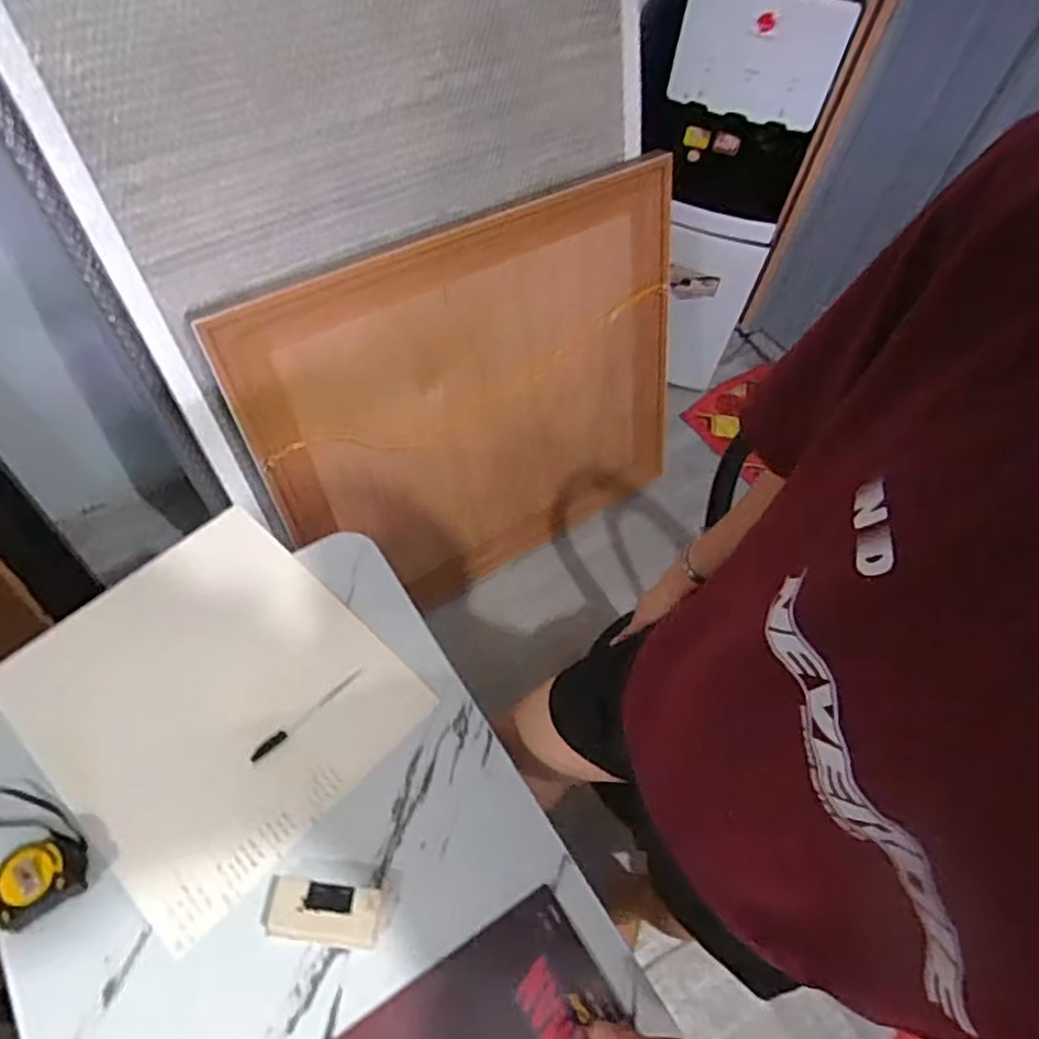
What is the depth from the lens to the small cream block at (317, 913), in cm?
68.3
